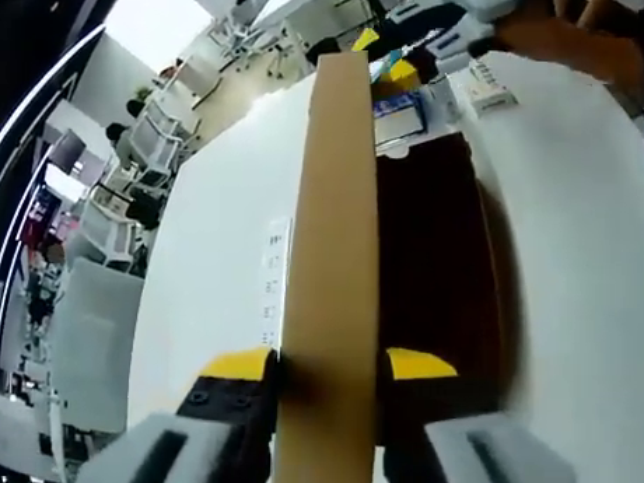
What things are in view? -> Gripper jaws, cardboard, tables, office chairs, people
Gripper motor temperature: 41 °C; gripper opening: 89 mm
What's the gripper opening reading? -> 89 mm
Guess how far the printed label @ [270, 275] is from the lens. Give it in m. -> 0.481 metres
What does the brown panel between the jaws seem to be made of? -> It seems to be made of cardboard.
What depth does the camera see the point at [359, 178] at in m? -> 0.145 metres
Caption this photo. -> A gripper with yellow-tipped jaws holds the edge of a brown box over a white table in an office.
How far does the point at [255, 66] lie from the point of view of this shot in m? -> 3.580 metres
